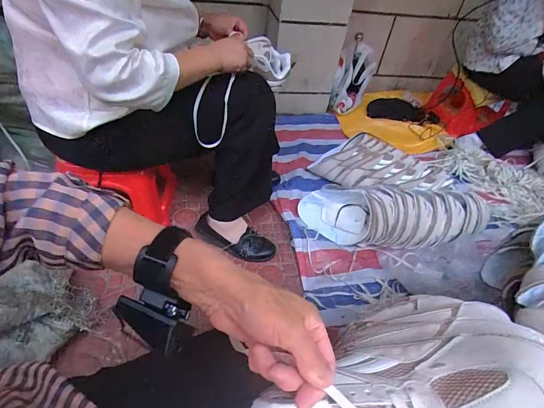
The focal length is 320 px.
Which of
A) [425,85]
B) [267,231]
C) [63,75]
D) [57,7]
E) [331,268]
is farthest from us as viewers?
[425,85]

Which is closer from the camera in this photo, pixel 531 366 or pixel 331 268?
pixel 531 366

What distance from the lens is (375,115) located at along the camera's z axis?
5.237ft

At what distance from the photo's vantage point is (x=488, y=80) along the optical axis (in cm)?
132.1

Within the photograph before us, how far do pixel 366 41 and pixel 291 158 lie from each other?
58.4 cm

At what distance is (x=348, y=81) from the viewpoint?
4.835 feet

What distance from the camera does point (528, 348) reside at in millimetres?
245

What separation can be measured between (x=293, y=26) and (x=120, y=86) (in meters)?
0.847

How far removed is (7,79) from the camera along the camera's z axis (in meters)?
0.881

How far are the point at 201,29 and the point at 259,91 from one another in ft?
0.711

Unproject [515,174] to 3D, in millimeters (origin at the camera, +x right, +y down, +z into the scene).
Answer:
(959, -116, 1303)

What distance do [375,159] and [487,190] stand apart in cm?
49.3

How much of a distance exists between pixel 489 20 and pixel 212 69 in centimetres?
109.0

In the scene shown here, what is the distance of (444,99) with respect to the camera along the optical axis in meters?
1.491

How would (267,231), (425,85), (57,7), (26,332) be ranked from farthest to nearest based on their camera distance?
(425,85), (267,231), (26,332), (57,7)

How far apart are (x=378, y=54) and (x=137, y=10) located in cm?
115.8

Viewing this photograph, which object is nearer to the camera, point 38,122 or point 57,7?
point 57,7

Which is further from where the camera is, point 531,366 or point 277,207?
point 277,207

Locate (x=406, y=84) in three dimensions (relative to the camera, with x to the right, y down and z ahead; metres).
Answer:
(0.733, -0.648, 1.779)

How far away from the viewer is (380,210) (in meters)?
0.994

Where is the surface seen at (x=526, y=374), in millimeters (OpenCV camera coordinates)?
(172, 115, 224)

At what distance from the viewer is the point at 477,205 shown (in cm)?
99.0

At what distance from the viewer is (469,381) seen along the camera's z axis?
243 millimetres
